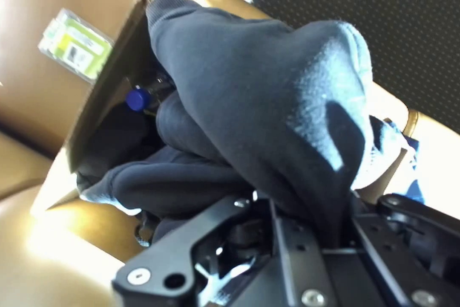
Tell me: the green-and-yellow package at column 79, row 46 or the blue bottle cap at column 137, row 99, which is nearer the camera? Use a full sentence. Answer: Measured from the camera, the closer of the green-and-yellow package at column 79, row 46 and the blue bottle cap at column 137, row 99 is the blue bottle cap.
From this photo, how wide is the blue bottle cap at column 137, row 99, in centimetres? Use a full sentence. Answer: Measured across, the blue bottle cap at column 137, row 99 comes to 3.3 centimetres.
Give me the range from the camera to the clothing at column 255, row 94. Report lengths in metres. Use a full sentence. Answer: From the lens, the clothing at column 255, row 94 is about 0.112 metres away.
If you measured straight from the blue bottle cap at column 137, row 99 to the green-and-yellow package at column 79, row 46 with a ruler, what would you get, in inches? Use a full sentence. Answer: As the crow flies, the blue bottle cap at column 137, row 99 to the green-and-yellow package at column 79, row 46 is 10.5 inches.
